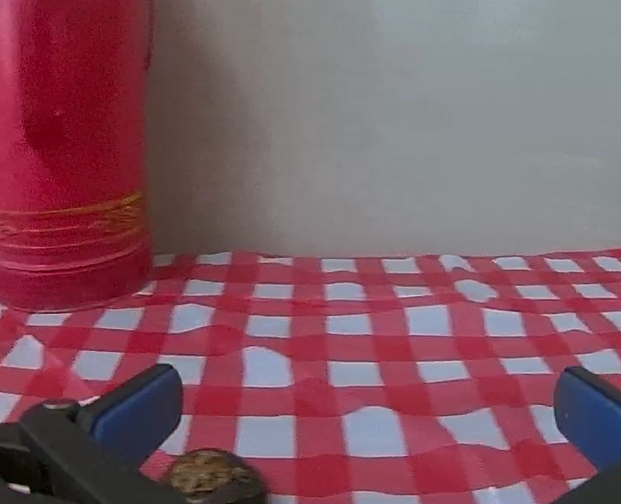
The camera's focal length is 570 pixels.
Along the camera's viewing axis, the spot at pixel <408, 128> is 519 mm out.
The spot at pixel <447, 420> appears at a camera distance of 293 mm.
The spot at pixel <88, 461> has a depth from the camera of 74 mm.
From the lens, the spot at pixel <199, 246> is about 546 mm away.
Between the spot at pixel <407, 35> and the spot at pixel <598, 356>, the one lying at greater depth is the spot at pixel <407, 35>.
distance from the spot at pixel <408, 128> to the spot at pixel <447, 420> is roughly 305 mm
